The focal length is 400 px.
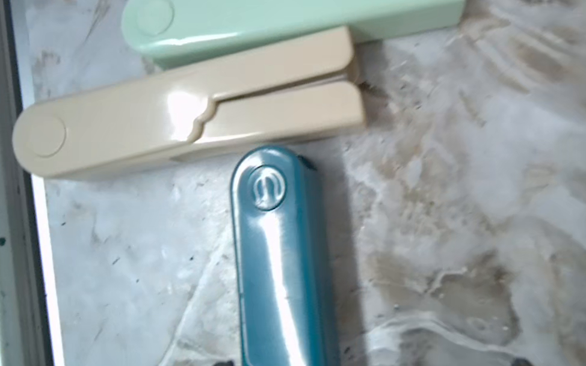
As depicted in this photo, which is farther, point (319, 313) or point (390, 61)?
point (390, 61)

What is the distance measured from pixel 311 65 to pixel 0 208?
0.17 m

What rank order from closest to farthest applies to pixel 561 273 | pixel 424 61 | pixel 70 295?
pixel 561 273, pixel 424 61, pixel 70 295

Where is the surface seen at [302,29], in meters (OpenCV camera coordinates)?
(0.005, -0.059, 0.163)

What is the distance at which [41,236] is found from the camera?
0.22 m

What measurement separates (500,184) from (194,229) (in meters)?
0.14

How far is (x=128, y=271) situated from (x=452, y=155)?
152 millimetres

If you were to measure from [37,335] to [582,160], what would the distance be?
0.833 feet

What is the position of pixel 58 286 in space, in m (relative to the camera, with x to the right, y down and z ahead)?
(-0.102, 0.043, 0.211)

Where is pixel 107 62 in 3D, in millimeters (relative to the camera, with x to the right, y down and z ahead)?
(-87, -56, 216)

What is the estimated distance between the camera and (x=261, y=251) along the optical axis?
0.16 metres

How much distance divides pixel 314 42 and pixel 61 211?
0.462 feet

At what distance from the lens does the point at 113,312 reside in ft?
0.66

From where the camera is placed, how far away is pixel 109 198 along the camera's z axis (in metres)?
0.21

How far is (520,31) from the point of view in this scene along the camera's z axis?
16.3cm

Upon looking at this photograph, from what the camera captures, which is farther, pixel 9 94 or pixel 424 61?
pixel 9 94

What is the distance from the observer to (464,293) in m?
0.16

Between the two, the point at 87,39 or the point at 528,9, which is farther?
the point at 87,39

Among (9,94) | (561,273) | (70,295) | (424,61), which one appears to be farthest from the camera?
(9,94)

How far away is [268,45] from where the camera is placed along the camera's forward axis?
6.51 inches

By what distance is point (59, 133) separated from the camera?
0.19 m

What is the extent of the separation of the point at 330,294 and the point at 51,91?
167mm

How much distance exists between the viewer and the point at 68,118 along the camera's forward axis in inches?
7.30
